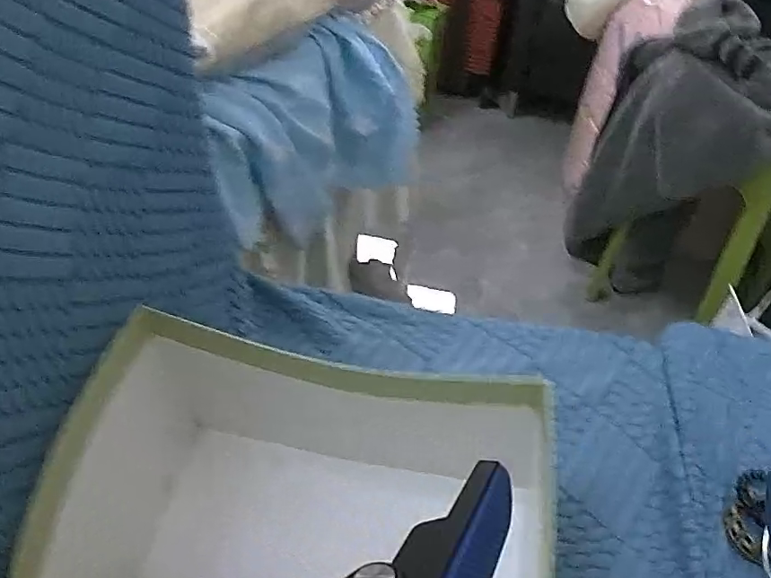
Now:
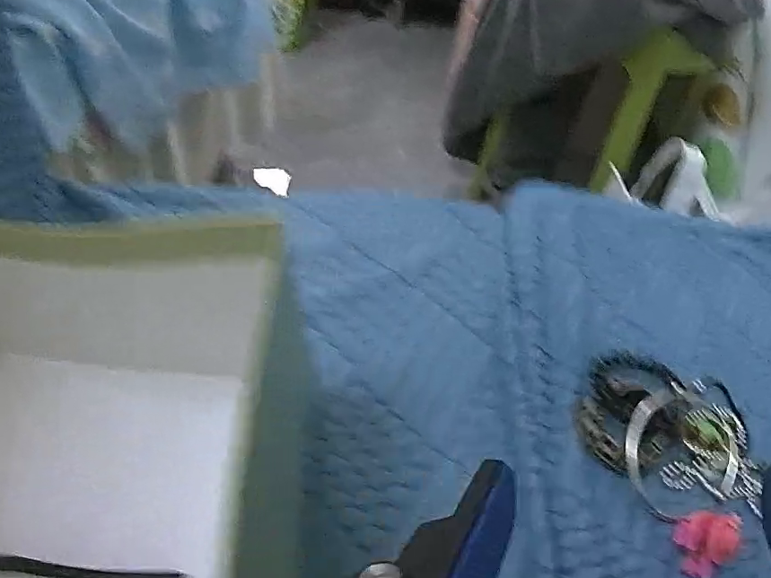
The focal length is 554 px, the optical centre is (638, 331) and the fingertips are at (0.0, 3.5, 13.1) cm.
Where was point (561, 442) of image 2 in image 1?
[713, 538]
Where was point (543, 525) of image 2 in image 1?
out of view
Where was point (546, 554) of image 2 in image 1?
out of view
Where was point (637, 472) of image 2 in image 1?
[767, 561]
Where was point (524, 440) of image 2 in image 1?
[689, 536]
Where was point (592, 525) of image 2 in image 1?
out of view
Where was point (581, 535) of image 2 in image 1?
out of view
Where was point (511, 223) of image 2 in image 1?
[667, 358]
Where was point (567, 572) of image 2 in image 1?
out of view
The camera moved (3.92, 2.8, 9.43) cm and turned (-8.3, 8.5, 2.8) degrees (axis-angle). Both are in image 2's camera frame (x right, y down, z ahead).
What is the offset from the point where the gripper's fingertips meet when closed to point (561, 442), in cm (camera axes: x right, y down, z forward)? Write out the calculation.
Match in image 1: (713, 538)
Lens distortion: too large to triangulate
Depth by eye ≈ 26.2 cm
Right of the camera ≈ -3.7 cm
Down from the camera ≈ 5.4 cm
Offset = (right, down, depth) - fingertips = (-3.7, 5.4, 26.2) - (0.0, 3.5, 13.1) = (-3.7, 1.9, 13.1) cm
Between the fingers? no
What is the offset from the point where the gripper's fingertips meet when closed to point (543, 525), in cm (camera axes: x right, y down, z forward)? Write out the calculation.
Match in image 1: out of view, so can't triangulate
Depth by eye ≈ 23.0 cm
Right of the camera ≈ -4.2 cm
Down from the camera ≈ 8.5 cm
Offset = (right, down, depth) - fingertips = (-4.2, 8.5, 23.0) - (0.0, 3.5, 13.1) = (-4.2, 5.0, 9.9) cm
Between the fingers? no
